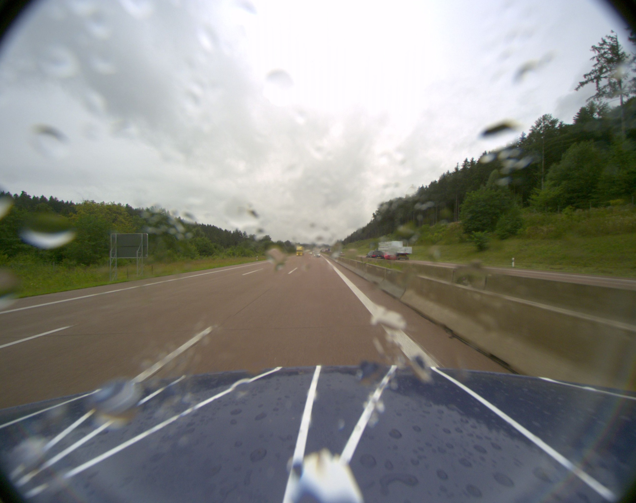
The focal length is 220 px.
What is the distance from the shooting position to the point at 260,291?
9.87m

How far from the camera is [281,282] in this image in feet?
40.8

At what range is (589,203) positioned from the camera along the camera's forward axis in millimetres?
35950

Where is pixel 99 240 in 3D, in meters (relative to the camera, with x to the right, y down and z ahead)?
(-31.99, -1.92, 32.58)

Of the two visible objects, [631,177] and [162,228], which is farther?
[162,228]

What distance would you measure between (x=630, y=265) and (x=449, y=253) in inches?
1099

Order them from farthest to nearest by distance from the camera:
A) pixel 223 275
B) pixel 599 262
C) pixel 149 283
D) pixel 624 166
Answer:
pixel 624 166, pixel 599 262, pixel 223 275, pixel 149 283

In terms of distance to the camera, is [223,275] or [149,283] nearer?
[149,283]

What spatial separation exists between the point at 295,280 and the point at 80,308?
8.81 meters

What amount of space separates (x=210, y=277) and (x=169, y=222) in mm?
47675

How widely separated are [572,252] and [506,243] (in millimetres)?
12324

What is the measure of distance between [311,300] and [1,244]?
137ft

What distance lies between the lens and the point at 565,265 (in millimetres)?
22717

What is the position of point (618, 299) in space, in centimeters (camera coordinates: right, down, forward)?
(1025, 154, 764)

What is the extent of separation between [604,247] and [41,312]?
133 ft

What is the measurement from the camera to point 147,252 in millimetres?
18583

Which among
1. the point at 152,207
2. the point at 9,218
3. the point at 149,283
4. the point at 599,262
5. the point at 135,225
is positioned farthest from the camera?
the point at 152,207

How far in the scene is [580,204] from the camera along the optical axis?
3733 centimetres

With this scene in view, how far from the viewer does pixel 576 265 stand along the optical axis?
21.8 m

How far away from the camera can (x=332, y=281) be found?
12.1 m

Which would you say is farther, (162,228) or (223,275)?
(162,228)

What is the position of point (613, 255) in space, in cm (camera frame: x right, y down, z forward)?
(2698, 17, 2046)

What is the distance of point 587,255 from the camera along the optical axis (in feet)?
73.6
